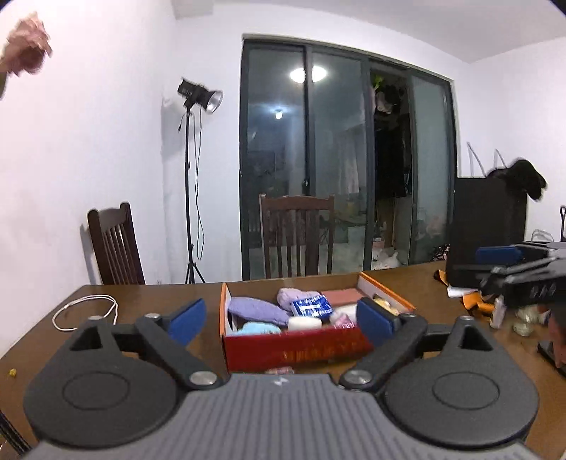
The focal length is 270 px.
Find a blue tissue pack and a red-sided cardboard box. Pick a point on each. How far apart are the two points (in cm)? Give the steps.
Blue tissue pack: pixel (311, 306), depth: about 50.6 cm
Red-sided cardboard box: pixel (297, 344), depth: about 36.0 cm
Offset in the image plane: about 4.0 cm
Depth offset = 50.6 - 36.0 = 14.6 cm
Total distance = sqrt(offset in the image plane^2 + depth offset^2) = sqrt(4.0^2 + 14.6^2) = 15.1 cm
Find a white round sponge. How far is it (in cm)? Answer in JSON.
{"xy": [304, 322], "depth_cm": 44.2}
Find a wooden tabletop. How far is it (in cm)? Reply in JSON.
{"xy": [152, 304], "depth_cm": 57.2}
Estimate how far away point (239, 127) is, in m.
1.88
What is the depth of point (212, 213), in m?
1.92
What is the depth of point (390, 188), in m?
2.91
